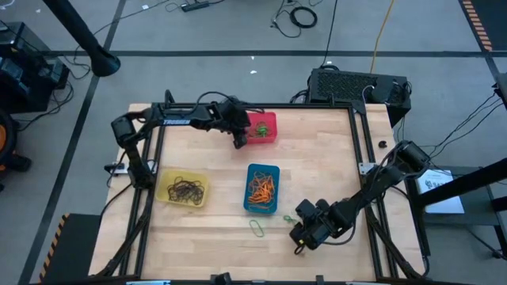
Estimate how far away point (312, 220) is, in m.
0.820
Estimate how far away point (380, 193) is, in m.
0.658
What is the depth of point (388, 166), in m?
0.646
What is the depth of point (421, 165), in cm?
64.5
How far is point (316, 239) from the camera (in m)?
0.712
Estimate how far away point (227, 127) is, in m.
0.935
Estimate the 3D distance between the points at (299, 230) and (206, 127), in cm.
46.2
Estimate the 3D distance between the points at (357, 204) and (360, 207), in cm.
0.8
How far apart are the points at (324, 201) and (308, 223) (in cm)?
10.7
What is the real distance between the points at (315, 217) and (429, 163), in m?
0.359
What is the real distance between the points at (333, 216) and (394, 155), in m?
0.235
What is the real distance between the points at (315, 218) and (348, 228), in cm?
12.6
